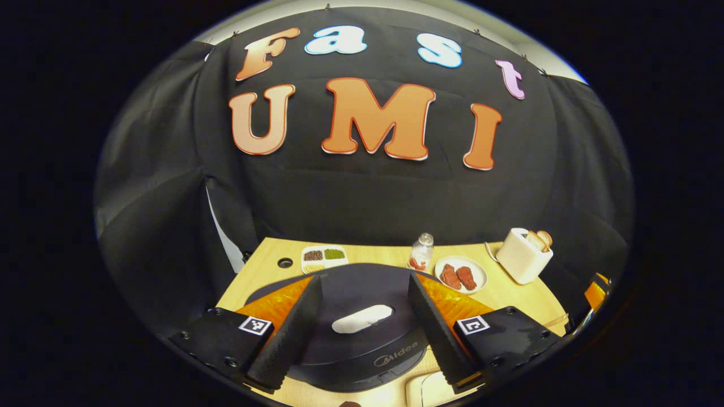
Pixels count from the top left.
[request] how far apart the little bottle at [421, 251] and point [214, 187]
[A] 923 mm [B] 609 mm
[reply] A
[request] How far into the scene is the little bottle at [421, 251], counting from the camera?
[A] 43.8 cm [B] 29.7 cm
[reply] A
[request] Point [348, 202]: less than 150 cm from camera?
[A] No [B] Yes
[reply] B
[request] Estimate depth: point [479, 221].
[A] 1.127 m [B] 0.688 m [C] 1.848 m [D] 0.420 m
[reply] B
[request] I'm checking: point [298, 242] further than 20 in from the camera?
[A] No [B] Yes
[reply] B
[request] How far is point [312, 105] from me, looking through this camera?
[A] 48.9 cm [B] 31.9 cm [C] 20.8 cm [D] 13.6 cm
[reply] A
